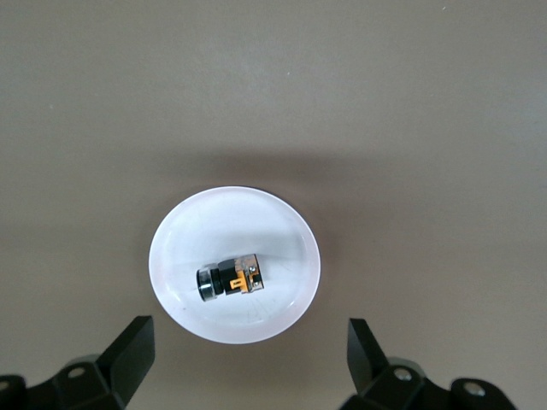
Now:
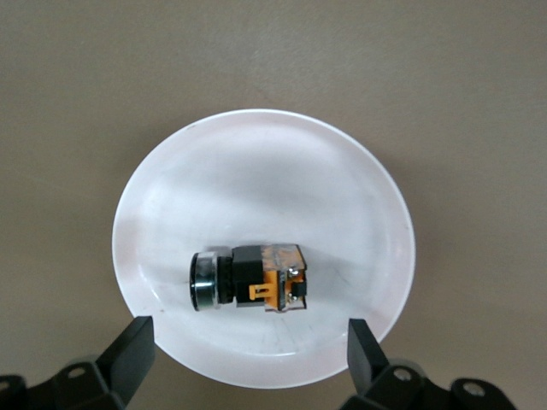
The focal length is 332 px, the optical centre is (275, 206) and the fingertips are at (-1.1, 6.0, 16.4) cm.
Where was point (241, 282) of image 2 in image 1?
[225, 280]
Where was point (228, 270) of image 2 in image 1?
[217, 275]
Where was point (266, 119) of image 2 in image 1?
[223, 191]
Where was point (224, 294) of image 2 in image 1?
[217, 289]
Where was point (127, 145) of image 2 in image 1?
[148, 217]
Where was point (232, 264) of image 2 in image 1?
[218, 272]
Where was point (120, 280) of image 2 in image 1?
[157, 294]
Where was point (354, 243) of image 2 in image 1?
[287, 247]
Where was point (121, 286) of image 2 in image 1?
[159, 298]
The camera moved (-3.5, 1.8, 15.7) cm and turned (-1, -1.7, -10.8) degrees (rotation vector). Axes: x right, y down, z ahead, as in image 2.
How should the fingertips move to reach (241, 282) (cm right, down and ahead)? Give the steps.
In image 1: (225, 280)
Lens distortion: small
Corrected for the turn = (225, 280) rotated by (1, 1.7, 10.8) degrees = (223, 264)
Shift in x = 223 − 241 = -18 px
Pixels from centre = 223 − 275 = -52 px
Depth = (focal length × move right − pixels from centre × move ahead) ÷ shift = (332 × (-3.5) − (-52) × 15.7) ÷ (-18) = (-1162 − (-816.4)) ÷ (-18) = -345.6 ÷ (-18) = 19.2 cm
Right of the camera = (x − centre x) × depth ÷ focal length = (241 − 275) × 19.2 ÷ 332 = -2.0 cm
Down from the camera = (y − centre y) × depth ÷ focal length = (282 − 206) × 19.2 ÷ 332 = 4.4 cm
From the fingertips = (right, down, depth) − fingertips = (-2.0, 4.4, 19.2) − (-1.1, 6.0, 16.4) = (-0.9, -1.6, 2.8) cm
Is that point where the fingertips would close? no
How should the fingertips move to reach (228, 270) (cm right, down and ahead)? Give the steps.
In image 1: (217, 275)
Lens distortion: small
Corrected for the turn = (217, 275) rotated by (1, 1.7, 10.8) degrees = (216, 258)
Shift in x = 216 − 228 = -12 px
Pixels from centre = 216 − 275 = -59 px
Depth = (focal length × move right − pixels from centre × move ahead) ÷ shift = (332 × (-3.5) − (-59) × 15.7) ÷ (-12) = (-1162 − (-926.3)) ÷ (-12) = -235.7 ÷ (-12) = 19.6 cm
Right of the camera = (x − centre x) × depth ÷ focal length = (228 − 275) × 19.6 ÷ 332 = -2.8 cm
Down from the camera = (y − centre y) × depth ÷ focal length = (270 − 206) × 19.6 ÷ 332 = 3.8 cm
From the fingertips = (right, down, depth) − fingertips = (-2.8, 3.8, 19.6) − (-1.1, 6.0, 16.4) = (-1.7, -2.2, 3.2) cm
Is that point where the fingertips would close? no
